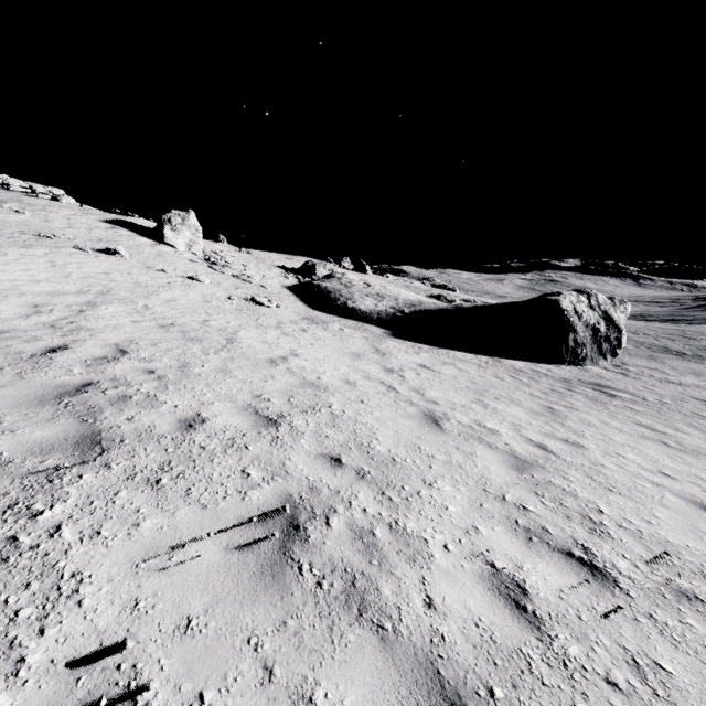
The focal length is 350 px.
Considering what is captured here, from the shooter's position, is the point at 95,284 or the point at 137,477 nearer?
the point at 137,477

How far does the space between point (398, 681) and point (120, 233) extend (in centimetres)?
2978

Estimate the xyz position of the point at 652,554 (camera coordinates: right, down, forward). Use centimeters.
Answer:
(316, 212, 372)

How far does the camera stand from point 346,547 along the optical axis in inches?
121

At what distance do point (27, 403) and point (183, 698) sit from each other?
14.5ft

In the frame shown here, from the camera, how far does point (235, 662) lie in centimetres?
205

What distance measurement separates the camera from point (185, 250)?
26.9 m

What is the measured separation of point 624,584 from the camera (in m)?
3.23

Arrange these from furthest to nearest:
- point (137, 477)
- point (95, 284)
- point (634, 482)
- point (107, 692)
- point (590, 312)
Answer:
point (590, 312) > point (95, 284) > point (634, 482) > point (137, 477) > point (107, 692)

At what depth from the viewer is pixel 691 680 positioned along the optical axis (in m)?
2.42

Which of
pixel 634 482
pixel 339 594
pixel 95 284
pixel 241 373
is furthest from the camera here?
pixel 95 284

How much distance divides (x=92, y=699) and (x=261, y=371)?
20.3 feet

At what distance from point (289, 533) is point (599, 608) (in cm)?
265

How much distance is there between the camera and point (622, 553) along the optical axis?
12.0 feet

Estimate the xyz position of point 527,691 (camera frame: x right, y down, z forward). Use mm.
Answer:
(1076, 2080, 2172)

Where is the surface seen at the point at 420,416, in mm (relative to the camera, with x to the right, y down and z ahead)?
(1313, 1228, 6832)

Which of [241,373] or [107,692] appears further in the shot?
[241,373]

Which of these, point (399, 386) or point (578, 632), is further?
point (399, 386)

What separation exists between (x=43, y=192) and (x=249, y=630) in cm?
3947

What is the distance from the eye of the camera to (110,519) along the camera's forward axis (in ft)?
9.61

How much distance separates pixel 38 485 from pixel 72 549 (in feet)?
3.22

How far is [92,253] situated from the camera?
18141 millimetres

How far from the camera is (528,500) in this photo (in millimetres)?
4387
